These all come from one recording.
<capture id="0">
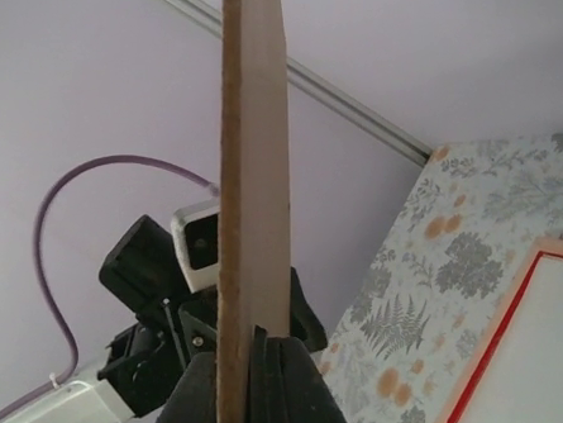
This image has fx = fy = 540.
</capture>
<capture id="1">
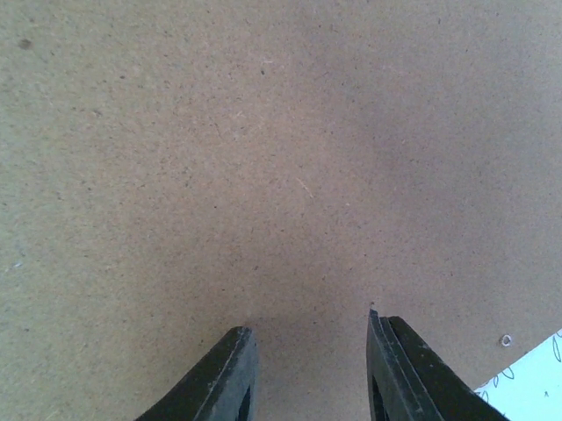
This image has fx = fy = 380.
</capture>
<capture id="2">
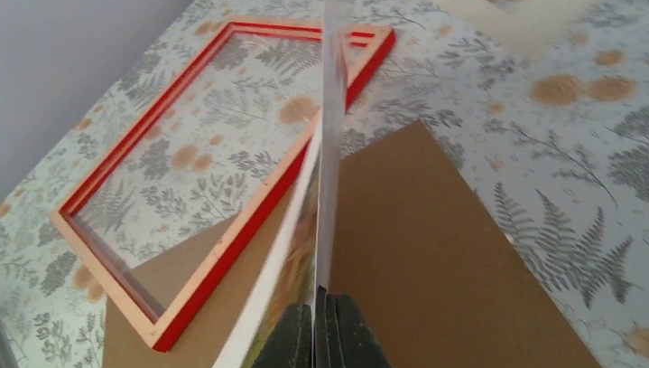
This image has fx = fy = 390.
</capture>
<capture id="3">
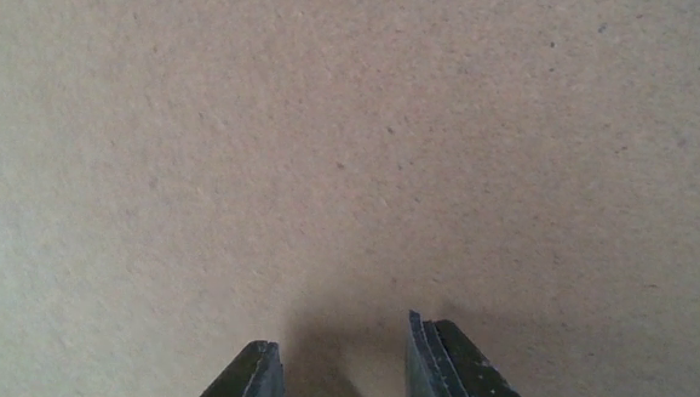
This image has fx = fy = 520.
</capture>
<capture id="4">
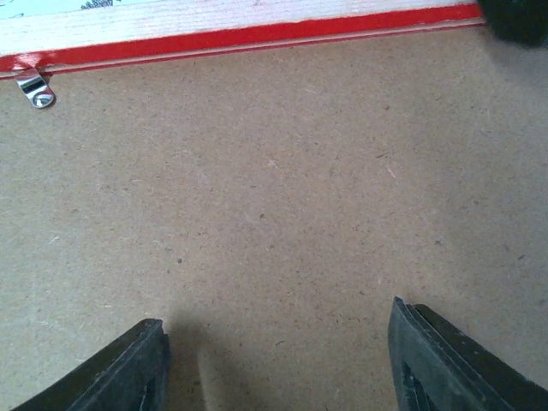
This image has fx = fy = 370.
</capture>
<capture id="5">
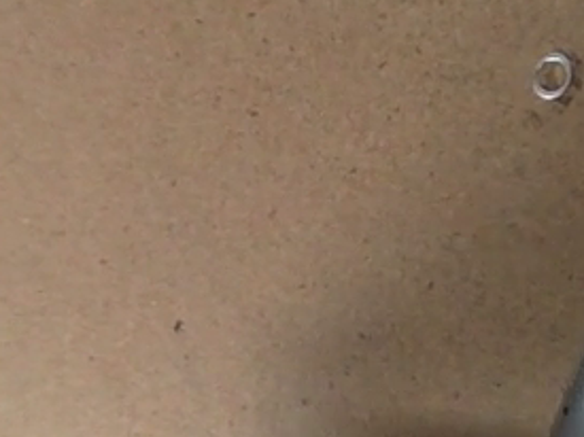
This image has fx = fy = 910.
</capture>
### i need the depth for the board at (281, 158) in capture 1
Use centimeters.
roughly 9.5cm

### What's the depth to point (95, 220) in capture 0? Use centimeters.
roughly 86.7cm

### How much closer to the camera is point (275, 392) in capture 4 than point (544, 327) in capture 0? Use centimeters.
47.7cm

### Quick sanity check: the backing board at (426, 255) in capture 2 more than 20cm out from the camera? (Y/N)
Y

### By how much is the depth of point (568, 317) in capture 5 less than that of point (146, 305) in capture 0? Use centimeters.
38.2cm

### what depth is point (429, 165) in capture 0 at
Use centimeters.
roughly 94.9cm

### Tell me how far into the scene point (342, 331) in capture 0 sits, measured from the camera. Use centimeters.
roughly 91.7cm

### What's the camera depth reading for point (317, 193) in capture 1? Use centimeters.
roughly 9.9cm

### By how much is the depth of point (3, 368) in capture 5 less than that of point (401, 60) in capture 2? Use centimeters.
33.2cm

